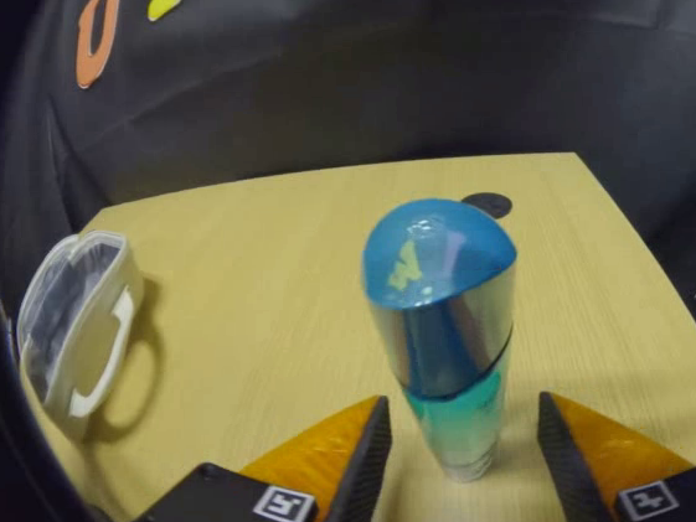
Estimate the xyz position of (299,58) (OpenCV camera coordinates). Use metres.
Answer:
(-0.096, -0.336, 0.513)

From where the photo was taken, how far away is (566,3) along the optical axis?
13.93 inches

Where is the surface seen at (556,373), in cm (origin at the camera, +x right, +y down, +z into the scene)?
(13.9, 9.5, 23.3)

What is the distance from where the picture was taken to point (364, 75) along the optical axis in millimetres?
511

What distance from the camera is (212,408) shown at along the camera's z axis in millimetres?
290

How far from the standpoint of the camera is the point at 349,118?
566 millimetres

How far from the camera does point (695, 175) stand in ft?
1.554

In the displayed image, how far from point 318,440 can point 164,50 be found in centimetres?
70.8

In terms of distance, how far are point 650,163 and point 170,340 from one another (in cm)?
75.8

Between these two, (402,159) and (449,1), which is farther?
(402,159)

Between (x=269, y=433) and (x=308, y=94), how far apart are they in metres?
0.519

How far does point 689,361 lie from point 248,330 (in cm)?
37.4

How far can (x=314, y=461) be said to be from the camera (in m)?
0.107

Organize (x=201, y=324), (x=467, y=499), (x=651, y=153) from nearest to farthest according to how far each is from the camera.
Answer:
(x=467, y=499) → (x=201, y=324) → (x=651, y=153)

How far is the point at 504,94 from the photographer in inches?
18.88

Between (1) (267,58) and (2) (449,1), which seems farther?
(1) (267,58)

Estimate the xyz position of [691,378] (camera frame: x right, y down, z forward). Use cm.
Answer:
(23.0, 10.7, 18.1)

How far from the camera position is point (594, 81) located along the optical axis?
42.2cm

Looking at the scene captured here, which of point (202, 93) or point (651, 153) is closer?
point (651, 153)

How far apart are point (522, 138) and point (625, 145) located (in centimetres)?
18.3

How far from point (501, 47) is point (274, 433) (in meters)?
0.571

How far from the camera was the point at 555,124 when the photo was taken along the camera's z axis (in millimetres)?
491

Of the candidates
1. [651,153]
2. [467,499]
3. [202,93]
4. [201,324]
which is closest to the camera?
[467,499]
